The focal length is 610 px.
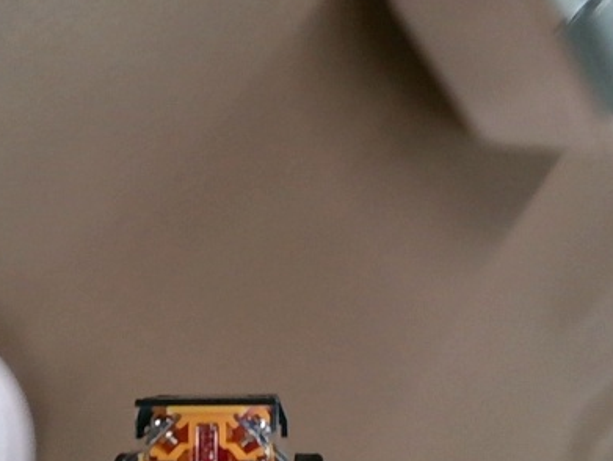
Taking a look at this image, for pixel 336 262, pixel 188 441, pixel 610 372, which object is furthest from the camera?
pixel 610 372

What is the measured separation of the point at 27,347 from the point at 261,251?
0.156m

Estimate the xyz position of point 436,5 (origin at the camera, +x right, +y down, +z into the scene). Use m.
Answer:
(0.080, -0.140, 0.390)

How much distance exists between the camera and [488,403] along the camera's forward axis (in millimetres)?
535

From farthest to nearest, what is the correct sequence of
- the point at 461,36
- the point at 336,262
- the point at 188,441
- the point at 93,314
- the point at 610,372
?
the point at 610,372
the point at 336,262
the point at 461,36
the point at 93,314
the point at 188,441

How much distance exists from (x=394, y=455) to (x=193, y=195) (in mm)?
266

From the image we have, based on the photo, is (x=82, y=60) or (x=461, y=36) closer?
(x=82, y=60)

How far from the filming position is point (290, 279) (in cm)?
41.7

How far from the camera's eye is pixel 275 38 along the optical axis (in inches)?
15.68

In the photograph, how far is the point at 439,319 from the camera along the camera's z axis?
49.8 cm

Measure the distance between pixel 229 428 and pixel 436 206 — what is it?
378 millimetres

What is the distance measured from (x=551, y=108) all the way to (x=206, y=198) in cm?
21.4

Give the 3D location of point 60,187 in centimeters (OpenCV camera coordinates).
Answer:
(-13.6, -2.4, 32.7)

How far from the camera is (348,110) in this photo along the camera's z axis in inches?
17.15

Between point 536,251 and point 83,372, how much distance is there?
40.3 cm

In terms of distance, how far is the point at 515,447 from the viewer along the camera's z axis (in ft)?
1.831

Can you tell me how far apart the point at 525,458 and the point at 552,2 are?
1.388 feet

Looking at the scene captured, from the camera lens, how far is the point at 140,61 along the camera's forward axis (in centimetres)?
34.9

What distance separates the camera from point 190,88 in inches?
14.47

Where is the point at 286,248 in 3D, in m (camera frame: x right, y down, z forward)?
(-0.014, 0.013, 0.413)

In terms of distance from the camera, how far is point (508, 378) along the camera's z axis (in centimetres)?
54.7

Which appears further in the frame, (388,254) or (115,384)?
(388,254)

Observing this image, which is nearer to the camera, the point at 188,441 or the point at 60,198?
the point at 188,441
